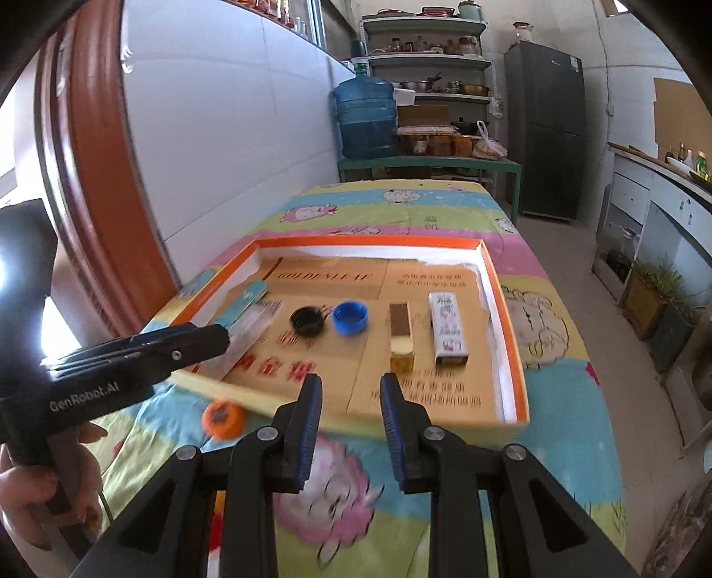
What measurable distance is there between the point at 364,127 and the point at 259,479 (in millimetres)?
1277

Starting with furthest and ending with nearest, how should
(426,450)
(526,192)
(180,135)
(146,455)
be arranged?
(526,192), (180,135), (146,455), (426,450)

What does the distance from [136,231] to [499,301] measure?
0.429m

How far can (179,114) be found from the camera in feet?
0.916

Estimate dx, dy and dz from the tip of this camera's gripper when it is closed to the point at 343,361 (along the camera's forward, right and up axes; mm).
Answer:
(84, -8, -4)

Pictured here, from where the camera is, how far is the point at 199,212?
38.0 centimetres

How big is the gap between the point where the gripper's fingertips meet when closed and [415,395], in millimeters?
71

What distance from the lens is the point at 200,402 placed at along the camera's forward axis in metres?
0.192

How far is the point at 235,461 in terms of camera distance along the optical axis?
64mm

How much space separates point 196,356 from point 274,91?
0.730 m

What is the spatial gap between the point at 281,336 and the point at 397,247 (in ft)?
0.565

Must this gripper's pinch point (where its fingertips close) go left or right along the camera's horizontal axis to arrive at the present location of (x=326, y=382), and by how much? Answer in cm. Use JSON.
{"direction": "left", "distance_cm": 2.1}

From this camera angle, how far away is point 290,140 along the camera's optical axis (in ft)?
2.132

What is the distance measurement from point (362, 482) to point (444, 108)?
4.508 feet

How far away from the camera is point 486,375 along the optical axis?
0.184 m

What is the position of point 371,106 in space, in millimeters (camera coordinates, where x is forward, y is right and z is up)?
(931, 78, 877)

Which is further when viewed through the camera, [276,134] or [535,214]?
[535,214]

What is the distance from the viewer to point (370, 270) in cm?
31.6

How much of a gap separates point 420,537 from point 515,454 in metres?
0.091

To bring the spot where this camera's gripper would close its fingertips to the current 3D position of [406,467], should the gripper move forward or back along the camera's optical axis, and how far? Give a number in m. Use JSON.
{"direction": "back", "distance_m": 0.060}

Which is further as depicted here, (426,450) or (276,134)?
(276,134)

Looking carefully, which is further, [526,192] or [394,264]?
[526,192]

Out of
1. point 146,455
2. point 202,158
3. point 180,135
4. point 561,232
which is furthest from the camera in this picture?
point 561,232

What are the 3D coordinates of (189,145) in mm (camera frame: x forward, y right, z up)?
(323, -265, 268)

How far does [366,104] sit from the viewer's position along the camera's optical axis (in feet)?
3.032

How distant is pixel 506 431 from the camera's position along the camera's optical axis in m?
0.125

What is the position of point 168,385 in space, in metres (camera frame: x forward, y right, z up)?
(0.208, -0.174, -0.071)
